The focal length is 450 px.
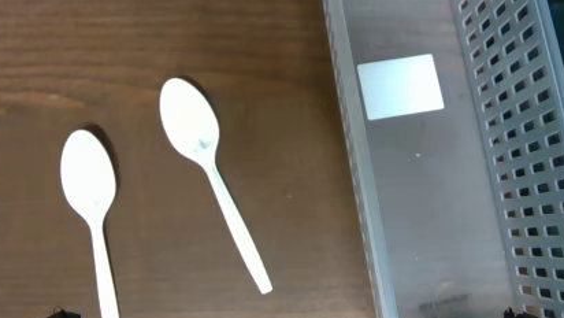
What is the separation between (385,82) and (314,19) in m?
0.076

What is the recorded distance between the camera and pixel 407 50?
352mm

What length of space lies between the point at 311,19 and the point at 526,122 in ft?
0.576

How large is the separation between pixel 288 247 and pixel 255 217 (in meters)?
0.033

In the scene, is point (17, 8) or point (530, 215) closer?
point (530, 215)

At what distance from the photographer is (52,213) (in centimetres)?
32.6

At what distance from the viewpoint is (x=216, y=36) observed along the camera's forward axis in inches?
13.92

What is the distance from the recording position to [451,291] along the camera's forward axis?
318 mm

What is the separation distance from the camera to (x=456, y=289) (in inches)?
12.52

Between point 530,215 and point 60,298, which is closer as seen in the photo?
point 530,215

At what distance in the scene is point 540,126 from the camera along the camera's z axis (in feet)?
0.892

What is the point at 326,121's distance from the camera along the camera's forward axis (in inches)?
13.46

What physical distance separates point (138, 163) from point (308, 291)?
0.157 metres

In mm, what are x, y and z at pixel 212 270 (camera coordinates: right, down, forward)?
(-50, 81, 320)

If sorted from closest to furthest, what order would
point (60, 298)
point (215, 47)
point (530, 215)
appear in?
point (530, 215)
point (60, 298)
point (215, 47)

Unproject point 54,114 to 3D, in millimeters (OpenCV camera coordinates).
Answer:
(-172, -33, 340)

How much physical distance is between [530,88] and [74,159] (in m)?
0.312

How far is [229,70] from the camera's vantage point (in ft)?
1.143

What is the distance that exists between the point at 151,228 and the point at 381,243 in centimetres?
17.1

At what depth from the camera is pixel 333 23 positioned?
10.58 inches

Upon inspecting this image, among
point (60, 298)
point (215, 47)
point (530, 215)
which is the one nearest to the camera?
point (530, 215)

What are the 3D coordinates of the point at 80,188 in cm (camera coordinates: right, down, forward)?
(-14.6, 2.1, 32.2)

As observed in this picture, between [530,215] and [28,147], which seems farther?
[28,147]
